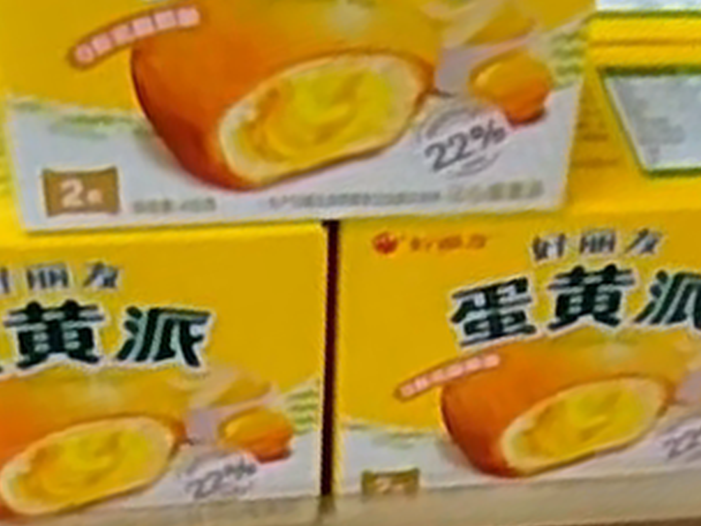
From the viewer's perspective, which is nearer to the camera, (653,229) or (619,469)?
(653,229)

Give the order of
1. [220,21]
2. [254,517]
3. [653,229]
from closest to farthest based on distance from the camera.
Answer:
[220,21] → [653,229] → [254,517]

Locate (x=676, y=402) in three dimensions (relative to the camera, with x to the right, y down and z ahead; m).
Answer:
(0.075, 0.032, 0.350)

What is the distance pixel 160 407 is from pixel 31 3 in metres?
0.097

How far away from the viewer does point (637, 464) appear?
1.179 ft

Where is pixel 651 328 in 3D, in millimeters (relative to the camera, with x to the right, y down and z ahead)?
(66, 14, 335)

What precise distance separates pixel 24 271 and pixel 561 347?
0.375ft

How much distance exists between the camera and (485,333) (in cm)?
32.8

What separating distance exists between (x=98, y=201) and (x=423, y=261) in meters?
0.066

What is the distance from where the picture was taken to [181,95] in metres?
0.283

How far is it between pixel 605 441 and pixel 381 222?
0.086 m

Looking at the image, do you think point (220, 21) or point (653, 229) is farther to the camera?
point (653, 229)

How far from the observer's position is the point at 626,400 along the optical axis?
1.144 feet

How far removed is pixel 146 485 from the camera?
0.341 meters

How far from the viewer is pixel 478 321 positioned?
1.071ft

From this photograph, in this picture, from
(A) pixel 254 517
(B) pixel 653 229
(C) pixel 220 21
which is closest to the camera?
(C) pixel 220 21

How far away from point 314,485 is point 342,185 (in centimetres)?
8.4

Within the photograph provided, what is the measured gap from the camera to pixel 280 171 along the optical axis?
0.295 m

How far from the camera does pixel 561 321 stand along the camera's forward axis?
0.330 metres

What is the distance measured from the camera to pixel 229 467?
1.123 feet

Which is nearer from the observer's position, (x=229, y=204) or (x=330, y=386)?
(x=229, y=204)

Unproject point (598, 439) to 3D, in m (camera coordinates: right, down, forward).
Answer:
(0.057, 0.041, 0.355)
